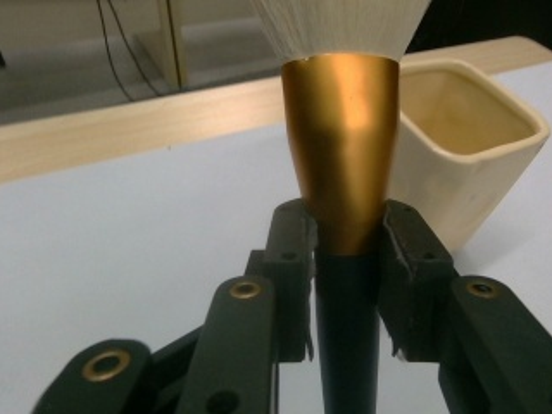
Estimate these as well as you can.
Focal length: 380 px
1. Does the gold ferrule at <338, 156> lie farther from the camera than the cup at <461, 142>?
Nope
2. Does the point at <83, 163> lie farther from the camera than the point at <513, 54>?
Nope
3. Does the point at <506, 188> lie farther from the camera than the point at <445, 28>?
Nope
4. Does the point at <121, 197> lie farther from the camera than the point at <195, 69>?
Nope
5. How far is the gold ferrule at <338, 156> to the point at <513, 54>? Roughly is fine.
Around 60 centimetres
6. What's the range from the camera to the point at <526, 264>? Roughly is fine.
Around 26 centimetres
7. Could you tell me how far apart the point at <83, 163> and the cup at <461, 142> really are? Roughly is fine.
Around 29 centimetres
